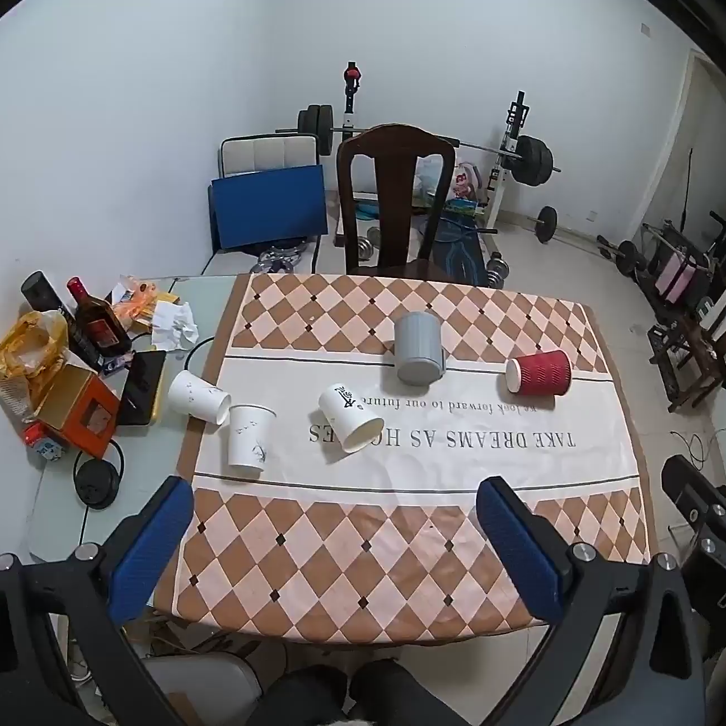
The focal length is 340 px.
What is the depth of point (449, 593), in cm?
39.1
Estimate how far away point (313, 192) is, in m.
1.204
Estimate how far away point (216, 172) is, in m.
1.165
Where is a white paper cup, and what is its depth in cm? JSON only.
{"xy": [353, 421], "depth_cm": 47.1}
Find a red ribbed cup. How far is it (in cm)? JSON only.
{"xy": [546, 373], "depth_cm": 51.3}
